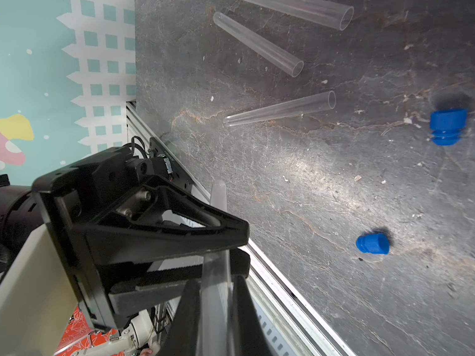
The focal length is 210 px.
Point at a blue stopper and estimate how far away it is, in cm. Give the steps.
Pixel: (447, 120)
Edges: (447, 110), (450, 145)
Size in pixels = √((450 - 447)² + (145 - 110)²) = 35 px
True size ≈ 2.1 cm
Distance from the camera = focal length · true size / size in pixels = 210 · 2.1 / 35 = 12.6 cm
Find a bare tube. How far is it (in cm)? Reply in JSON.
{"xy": [284, 60], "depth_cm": 21.4}
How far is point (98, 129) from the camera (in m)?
0.664
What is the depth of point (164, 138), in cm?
49.8
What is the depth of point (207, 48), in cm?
31.4
